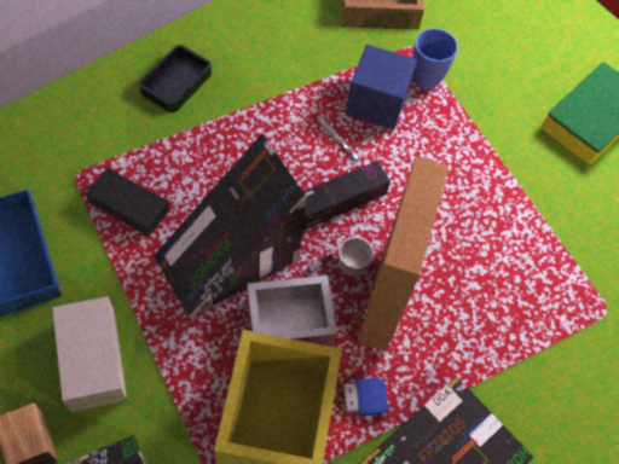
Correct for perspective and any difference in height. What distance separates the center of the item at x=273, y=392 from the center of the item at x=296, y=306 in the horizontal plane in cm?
9.6
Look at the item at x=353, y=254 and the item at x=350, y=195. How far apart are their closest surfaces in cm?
3.7
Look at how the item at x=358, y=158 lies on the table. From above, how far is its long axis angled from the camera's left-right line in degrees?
51
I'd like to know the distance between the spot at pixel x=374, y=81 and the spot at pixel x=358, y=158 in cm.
8.5
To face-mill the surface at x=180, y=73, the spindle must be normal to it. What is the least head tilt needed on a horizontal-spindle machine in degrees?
90
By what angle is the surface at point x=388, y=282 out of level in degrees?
90
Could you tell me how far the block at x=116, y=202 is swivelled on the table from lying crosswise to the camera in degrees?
30
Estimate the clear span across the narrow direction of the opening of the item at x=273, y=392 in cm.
7.1
